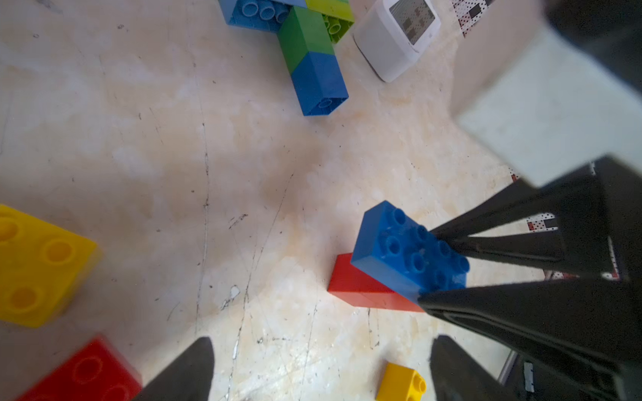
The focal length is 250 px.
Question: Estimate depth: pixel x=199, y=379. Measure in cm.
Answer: 8.5 centimeters

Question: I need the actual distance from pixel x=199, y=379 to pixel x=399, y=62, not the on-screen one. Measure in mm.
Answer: 325 millimeters

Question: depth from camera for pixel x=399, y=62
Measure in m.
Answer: 0.300 meters

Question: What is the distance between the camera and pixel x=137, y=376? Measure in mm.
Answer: 129 millimeters

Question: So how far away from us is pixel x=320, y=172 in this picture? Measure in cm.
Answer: 23.3 centimeters

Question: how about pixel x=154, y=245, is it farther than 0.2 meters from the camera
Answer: no

